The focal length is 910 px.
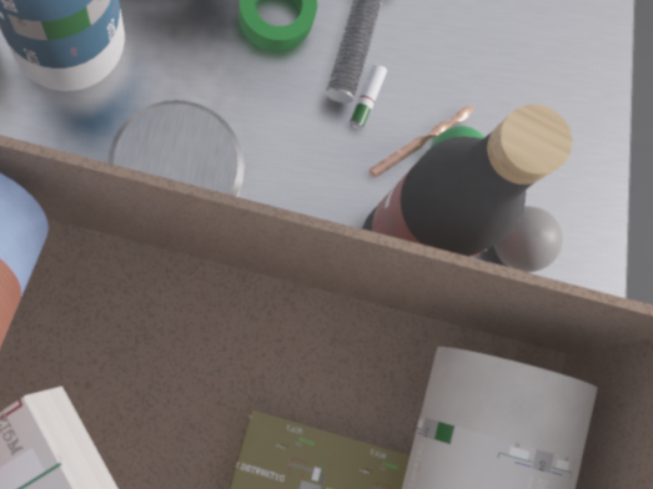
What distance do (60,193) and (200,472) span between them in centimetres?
19.5

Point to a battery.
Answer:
[367, 96]

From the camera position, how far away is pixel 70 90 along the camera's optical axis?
592 millimetres

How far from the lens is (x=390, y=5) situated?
63.7cm

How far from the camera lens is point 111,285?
57.1cm

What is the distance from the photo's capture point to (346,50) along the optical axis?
0.60m

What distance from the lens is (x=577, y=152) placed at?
0.64 metres

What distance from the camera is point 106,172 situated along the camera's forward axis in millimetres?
415

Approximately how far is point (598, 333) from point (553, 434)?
0.07 meters

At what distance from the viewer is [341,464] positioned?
0.56m

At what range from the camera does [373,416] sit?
581 mm

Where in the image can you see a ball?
(532, 241)

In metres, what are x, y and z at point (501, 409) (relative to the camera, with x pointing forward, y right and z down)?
(0.476, 0.089, 0.085)

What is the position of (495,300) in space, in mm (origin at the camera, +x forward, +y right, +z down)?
(492, 89, 29)

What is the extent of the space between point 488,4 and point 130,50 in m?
0.25

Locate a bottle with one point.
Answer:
[475,183]

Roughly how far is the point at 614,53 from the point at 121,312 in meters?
0.39

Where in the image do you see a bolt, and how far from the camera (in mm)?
(365,10), 605 mm
